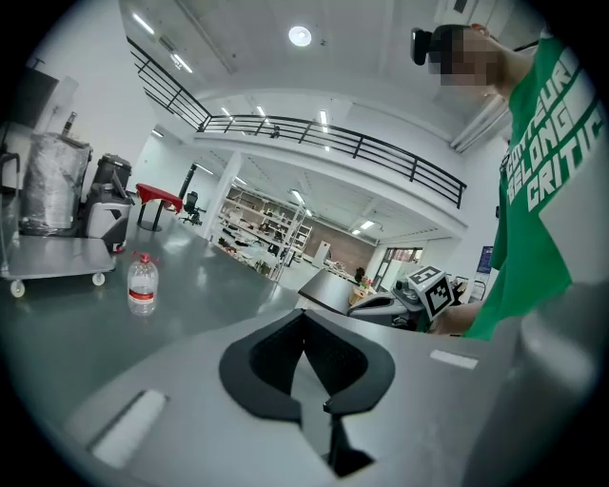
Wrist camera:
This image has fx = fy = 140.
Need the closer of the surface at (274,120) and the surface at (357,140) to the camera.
The surface at (357,140).
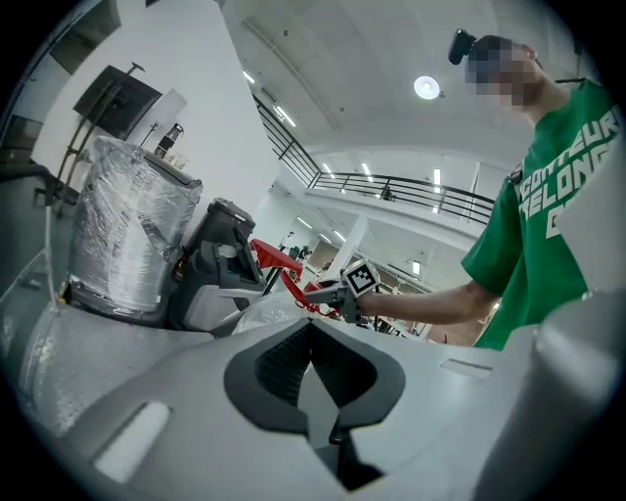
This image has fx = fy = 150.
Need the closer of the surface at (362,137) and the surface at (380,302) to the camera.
The surface at (380,302).
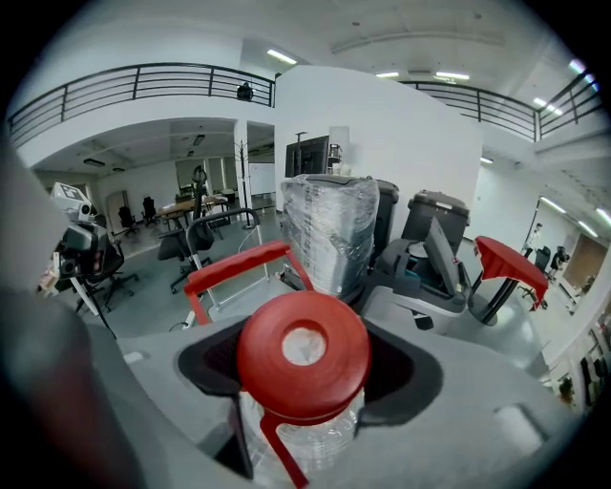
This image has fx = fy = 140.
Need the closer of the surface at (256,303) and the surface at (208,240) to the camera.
The surface at (256,303).
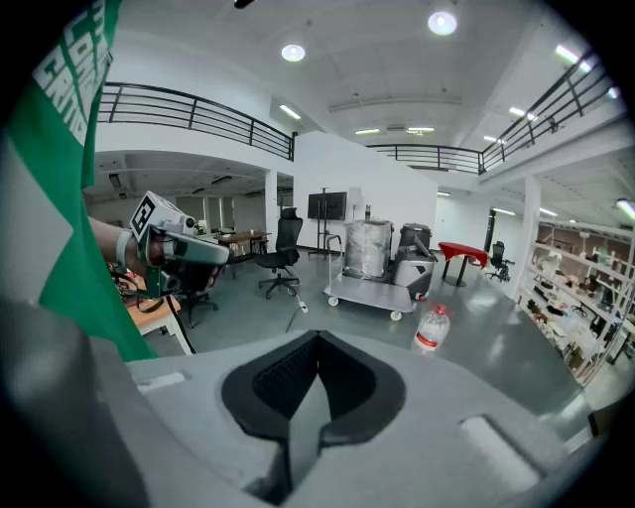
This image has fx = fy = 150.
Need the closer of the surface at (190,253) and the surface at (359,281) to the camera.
The surface at (190,253).
